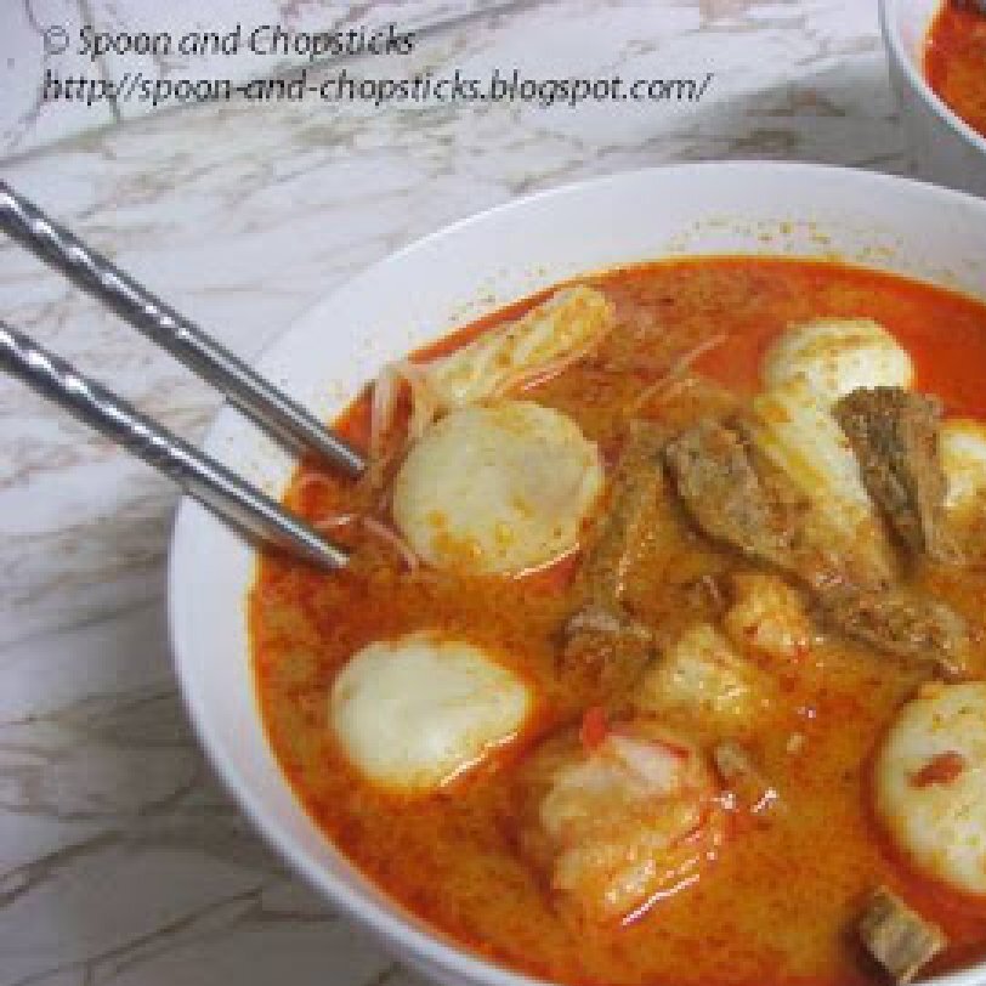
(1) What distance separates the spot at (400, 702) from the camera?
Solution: 360 mm
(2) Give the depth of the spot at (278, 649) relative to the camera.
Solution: 374 mm
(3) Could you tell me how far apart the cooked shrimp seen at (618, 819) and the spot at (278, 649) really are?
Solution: 71 mm
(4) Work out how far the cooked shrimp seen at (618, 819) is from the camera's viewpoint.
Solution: 341 mm
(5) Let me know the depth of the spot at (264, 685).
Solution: 370 mm
